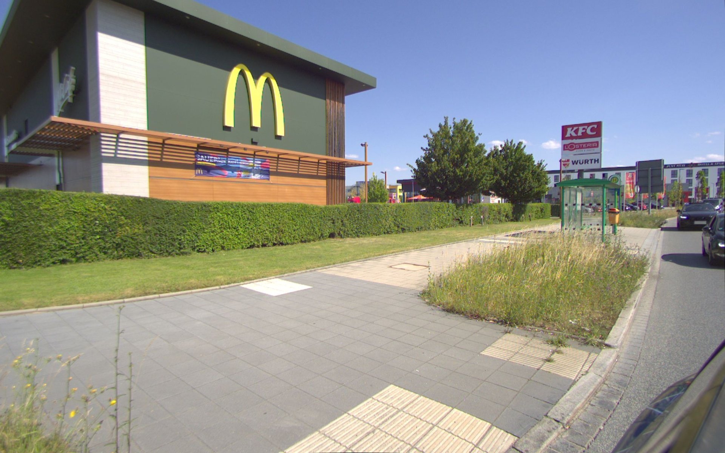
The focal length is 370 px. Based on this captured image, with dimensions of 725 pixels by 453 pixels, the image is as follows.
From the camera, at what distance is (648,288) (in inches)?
302

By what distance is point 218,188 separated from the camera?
17347mm

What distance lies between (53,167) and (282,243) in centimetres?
1469

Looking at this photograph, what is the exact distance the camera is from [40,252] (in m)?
8.37

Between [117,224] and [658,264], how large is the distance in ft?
48.5

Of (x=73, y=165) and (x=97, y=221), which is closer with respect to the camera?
(x=97, y=221)

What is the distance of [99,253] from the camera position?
9183 millimetres

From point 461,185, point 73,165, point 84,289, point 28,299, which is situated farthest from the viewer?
point 461,185

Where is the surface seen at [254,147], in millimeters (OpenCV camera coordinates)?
(-4832, -3372, 17591)

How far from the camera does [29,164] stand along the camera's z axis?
23.7 metres

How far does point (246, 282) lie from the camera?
7178 mm

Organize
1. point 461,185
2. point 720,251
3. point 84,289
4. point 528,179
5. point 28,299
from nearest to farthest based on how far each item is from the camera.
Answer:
point 28,299
point 84,289
point 720,251
point 461,185
point 528,179

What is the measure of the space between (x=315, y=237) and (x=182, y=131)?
7631 millimetres

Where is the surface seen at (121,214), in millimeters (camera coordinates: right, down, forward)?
(-5850, -183, 9264)

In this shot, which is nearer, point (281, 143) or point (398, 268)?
point (398, 268)

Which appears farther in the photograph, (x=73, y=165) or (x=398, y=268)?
(x=73, y=165)

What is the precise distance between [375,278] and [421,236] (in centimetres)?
879

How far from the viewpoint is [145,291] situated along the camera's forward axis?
6.21 meters

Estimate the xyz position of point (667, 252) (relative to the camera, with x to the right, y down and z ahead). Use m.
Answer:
(11.11, 1.04, 13.46)

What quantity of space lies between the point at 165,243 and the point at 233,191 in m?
8.05

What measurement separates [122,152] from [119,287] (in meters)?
10.1

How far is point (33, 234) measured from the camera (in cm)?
826

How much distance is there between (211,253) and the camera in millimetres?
10706
